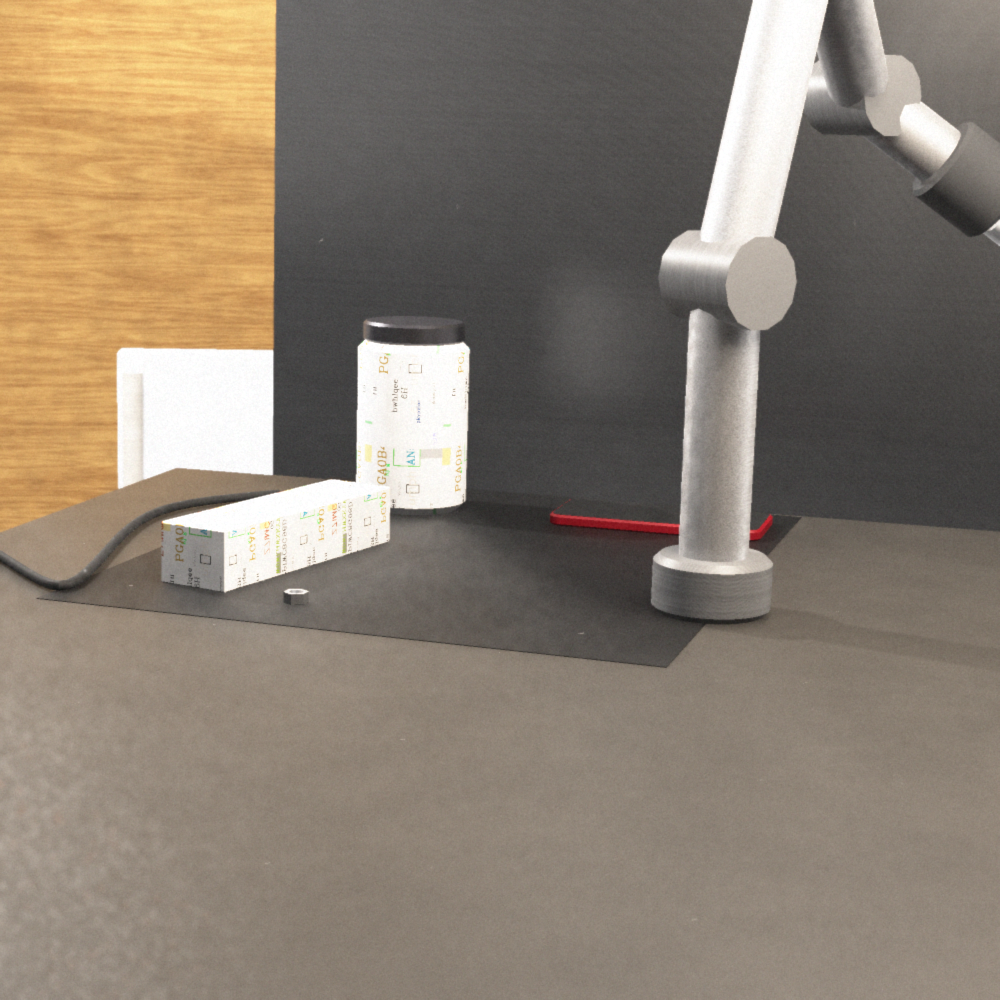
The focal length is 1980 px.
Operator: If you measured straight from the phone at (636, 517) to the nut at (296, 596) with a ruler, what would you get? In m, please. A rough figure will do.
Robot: 0.3 m
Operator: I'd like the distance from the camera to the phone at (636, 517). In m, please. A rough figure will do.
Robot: 1.4 m
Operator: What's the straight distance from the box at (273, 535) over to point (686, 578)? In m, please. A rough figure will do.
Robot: 0.3 m
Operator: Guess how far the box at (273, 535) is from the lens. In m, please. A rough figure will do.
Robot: 1.2 m
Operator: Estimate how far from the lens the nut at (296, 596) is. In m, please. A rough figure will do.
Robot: 1.2 m
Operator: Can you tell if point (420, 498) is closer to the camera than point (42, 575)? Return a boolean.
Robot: false
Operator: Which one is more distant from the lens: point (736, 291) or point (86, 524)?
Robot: point (86, 524)
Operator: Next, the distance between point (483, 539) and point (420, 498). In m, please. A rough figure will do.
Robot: 0.1 m
